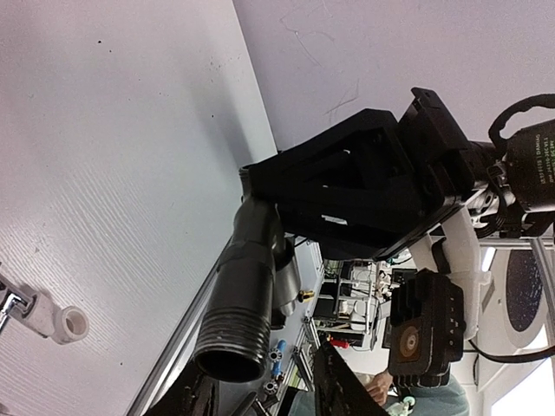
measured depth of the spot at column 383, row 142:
14.1 centimetres.
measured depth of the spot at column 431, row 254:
14.9 centimetres.
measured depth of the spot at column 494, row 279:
355.8 centimetres.
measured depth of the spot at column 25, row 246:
21.7 centimetres.
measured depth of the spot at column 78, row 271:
27.3 centimetres.
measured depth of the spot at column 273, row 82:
66.8 centimetres.
